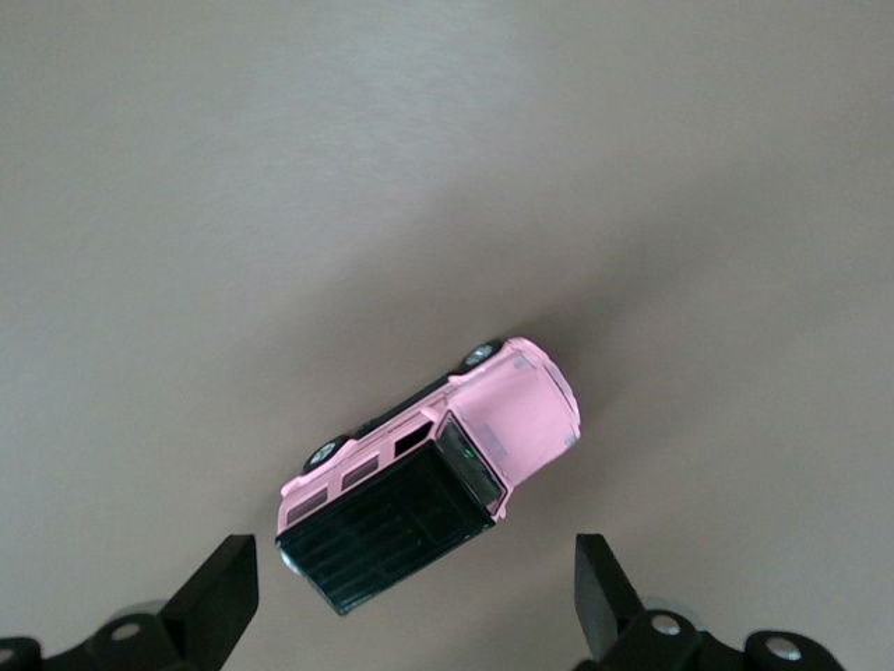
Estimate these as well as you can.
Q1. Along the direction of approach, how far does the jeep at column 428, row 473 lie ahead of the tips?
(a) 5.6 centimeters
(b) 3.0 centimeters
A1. b

